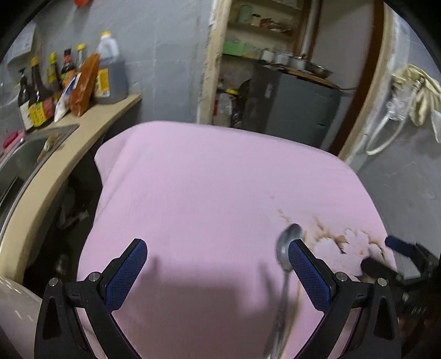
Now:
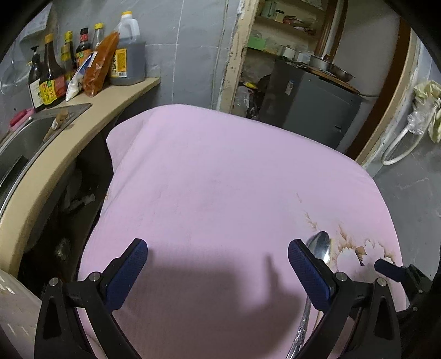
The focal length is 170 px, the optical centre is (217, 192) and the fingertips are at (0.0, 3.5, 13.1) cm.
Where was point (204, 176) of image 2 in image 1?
[183, 184]
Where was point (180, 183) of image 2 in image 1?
[162, 192]
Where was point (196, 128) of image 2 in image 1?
[172, 142]
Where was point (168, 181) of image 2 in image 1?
[151, 191]
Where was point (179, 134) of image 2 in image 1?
[157, 148]
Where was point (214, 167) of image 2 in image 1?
[191, 175]
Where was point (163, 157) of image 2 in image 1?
[144, 170]
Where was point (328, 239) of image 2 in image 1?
[302, 230]
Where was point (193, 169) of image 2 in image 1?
[172, 179]
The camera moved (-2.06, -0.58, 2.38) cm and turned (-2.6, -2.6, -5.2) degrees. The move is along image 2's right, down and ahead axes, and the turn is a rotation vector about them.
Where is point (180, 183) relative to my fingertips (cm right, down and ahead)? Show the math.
Same point in image 1: (162, 192)
Lens distortion: too large to triangulate
Depth by eye ≈ 17.1 cm
Right of the camera = (x - centre x) * depth / focal length = (180 - 217) * 17.1 / 170 = -3.7 cm
Down from the camera = (y - centre y) * depth / focal length = (183 - 192) * 17.1 / 170 = -0.9 cm
From the fingertips = (right, down, depth) - fingertips = (-3.7, -0.9, 17.1) - (0.0, 3.5, 13.1) = (-3.7, -4.4, 4.0) cm
Is that point where the fingertips would close? no
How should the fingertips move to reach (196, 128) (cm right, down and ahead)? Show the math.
Same point in image 1: (172, 142)
Lens distortion: too large to triangulate
Depth by eye ≈ 20.5 cm
Right of the camera ≈ -2.7 cm
Down from the camera ≈ -8.1 cm
From the fingertips = (right, down, depth) - fingertips = (-2.7, -8.1, 20.5) - (0.0, 3.5, 13.1) = (-2.7, -11.6, 7.4) cm
Is that point where the fingertips would close? no
